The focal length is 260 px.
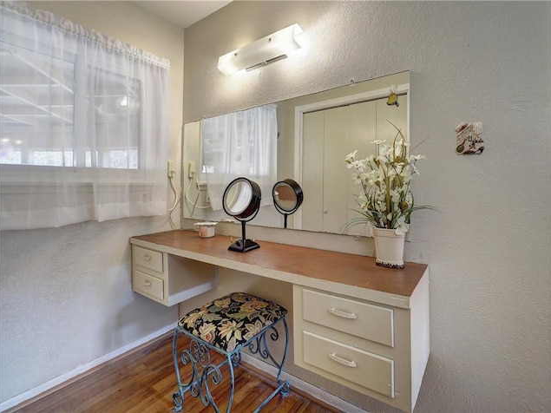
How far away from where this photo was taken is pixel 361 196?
1160mm

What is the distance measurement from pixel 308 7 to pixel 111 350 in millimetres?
2377

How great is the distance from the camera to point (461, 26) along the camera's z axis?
101 cm

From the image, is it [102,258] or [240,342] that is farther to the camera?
[102,258]

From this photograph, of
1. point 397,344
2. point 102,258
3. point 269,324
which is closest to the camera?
point 397,344

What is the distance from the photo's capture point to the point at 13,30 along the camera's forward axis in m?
1.18

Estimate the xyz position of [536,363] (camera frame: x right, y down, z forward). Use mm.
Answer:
(915, 552, 898)

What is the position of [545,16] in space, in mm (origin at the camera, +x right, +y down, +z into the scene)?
(925, -653, 878)

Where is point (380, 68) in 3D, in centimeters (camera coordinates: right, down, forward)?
(48, -63, 118)

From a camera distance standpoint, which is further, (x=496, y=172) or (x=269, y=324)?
(x=269, y=324)

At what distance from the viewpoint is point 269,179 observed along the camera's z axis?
1570mm

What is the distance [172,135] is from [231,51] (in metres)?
0.74

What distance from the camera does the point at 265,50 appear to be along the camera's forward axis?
146 cm

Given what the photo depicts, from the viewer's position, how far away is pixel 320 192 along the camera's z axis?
137 centimetres

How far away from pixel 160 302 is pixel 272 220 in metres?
0.83

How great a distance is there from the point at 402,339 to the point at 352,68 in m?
1.18

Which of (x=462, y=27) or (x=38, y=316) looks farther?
(x=38, y=316)

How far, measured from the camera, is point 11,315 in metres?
1.28

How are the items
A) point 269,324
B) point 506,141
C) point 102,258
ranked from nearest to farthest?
1. point 506,141
2. point 269,324
3. point 102,258

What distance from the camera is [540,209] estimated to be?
885 millimetres

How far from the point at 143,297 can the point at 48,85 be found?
4.48ft

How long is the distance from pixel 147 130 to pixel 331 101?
1187 millimetres

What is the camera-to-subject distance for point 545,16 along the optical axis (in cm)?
88
